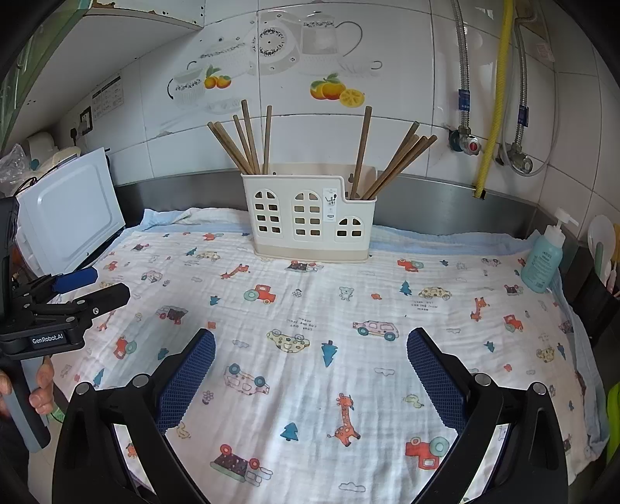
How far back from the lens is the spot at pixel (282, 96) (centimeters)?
36.9

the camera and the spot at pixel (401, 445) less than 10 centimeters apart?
no

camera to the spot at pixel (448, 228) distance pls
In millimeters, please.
439

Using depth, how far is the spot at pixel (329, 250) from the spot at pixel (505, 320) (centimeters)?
30.0

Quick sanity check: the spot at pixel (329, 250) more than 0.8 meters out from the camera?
no

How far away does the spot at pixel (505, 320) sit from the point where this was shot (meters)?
0.255

